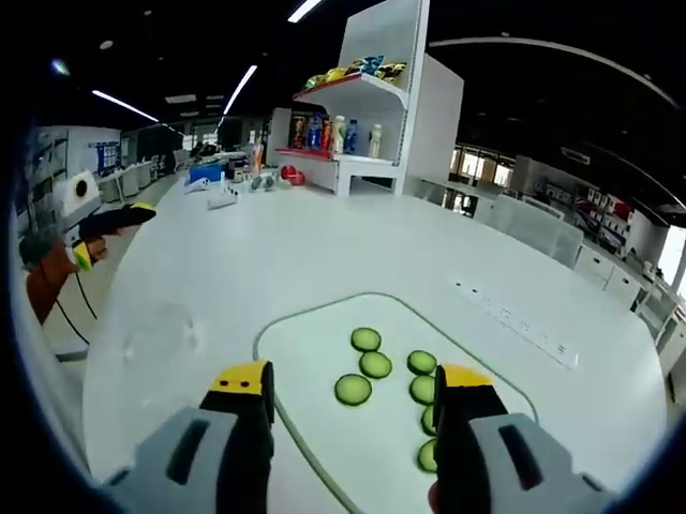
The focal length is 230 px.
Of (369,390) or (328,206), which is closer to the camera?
(369,390)

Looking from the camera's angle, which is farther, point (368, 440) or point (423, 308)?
point (423, 308)

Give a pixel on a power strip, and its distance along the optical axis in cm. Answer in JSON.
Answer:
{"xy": [515, 318], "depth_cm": 29.9}

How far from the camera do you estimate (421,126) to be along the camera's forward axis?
2.39m

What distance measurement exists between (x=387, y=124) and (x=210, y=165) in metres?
0.97

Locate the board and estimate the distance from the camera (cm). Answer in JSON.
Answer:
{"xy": [311, 353], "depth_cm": 20.9}

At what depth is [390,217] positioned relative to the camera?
68.6cm

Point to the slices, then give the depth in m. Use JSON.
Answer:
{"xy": [364, 339], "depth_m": 0.230}

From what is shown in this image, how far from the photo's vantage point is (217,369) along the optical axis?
0.557ft

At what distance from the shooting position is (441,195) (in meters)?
3.06

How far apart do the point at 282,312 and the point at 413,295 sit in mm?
191

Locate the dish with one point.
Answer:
(161, 334)

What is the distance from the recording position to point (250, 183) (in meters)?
0.82

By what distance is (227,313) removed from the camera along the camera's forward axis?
242 mm

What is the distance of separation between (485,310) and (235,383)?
0.35 m

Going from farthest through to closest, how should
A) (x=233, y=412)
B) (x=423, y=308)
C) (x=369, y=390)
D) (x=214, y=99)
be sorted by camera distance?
(x=214, y=99), (x=423, y=308), (x=369, y=390), (x=233, y=412)

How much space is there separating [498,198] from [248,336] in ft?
3.39

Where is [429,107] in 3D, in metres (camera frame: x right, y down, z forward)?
(0.922, -1.921, 2.323)

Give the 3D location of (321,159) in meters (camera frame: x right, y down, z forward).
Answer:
(-0.152, -0.415, 0.880)

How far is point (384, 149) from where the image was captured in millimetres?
1034

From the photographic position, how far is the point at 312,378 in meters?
0.18
